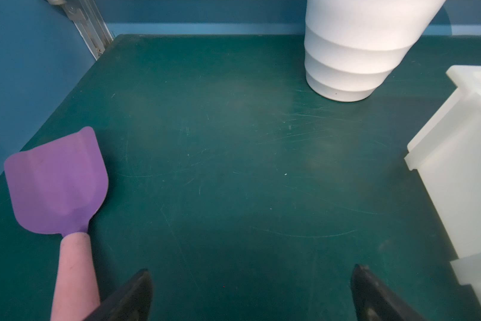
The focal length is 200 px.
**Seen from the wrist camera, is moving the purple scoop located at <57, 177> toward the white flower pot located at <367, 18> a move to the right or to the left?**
Right.

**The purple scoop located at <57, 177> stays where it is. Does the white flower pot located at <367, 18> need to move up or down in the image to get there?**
Down.

